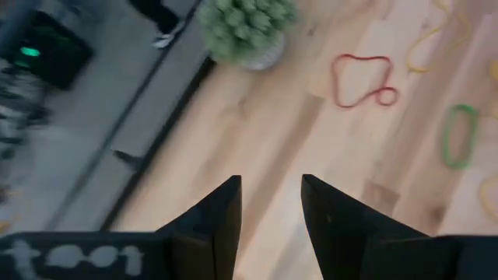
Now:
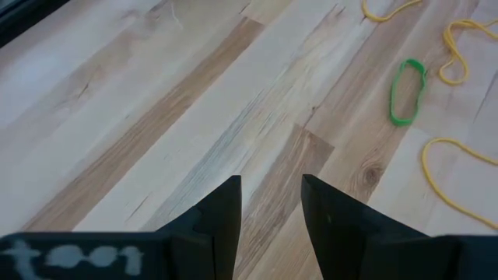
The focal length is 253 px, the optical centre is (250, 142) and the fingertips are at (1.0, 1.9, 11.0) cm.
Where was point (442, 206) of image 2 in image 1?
out of view
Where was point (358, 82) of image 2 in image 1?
[413, 133]
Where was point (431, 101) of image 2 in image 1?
[485, 140]
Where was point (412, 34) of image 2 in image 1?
[458, 76]
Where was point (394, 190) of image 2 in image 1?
[458, 226]
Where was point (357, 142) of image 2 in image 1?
[419, 188]
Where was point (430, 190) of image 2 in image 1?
[493, 223]
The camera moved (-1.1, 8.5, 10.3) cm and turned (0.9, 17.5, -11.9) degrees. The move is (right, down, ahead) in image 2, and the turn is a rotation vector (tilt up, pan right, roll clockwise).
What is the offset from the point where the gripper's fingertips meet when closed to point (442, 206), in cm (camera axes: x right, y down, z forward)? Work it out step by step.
Same point in image 1: out of view, so can't triangulate
Depth ≈ 19.6 cm
Right of the camera ≈ 15.1 cm
Down from the camera ≈ 5.0 cm
From the fingertips = (right, down, depth) − fingertips = (15.1, 5.0, 19.6) − (1.0, 1.9, 11.0) = (14.1, 3.1, 8.6) cm
Is that point where the fingertips would close? no
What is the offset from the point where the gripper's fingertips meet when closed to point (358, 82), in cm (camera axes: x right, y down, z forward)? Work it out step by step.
Same point in image 1: (413, 133)
Lens distortion: small
Without the rotation = (413, 133) rotated by (-0.9, -17.5, 11.9) degrees = (318, 160)
Disparity in y = 160 − 82 = 78 px
Pixels from centre = 160 − 142 = 18 px
Depth = (focal length × move down − pixels from centre × move ahead) ÷ disparity = (253 × 8.5 − 18 × 10.3) ÷ 78 = (2150.5 − 185.4) ÷ 78 = 1965.1 ÷ 78 = 25.2 cm
Right of the camera ≈ 10.8 cm
Down from the camera ≈ -6.1 cm
From the fingertips = (right, down, depth) − fingertips = (10.8, -6.1, 25.2) − (1.0, 1.9, 11.0) = (9.8, -8.0, 14.2) cm
Is that point where the fingertips would close? no
